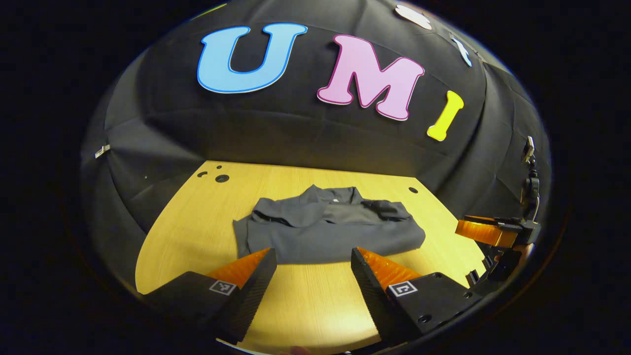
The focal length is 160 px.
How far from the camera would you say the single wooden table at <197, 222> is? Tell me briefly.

Somewhere near 13.2 inches.

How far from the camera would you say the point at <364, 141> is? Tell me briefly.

Somewhere near 22.2 inches.

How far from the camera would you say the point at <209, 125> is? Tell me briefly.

Somewhere near 17.3 inches.

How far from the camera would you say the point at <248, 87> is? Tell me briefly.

Somewhere near 13.4 inches.

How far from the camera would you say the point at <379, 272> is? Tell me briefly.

Somewhere near 3.7 inches.

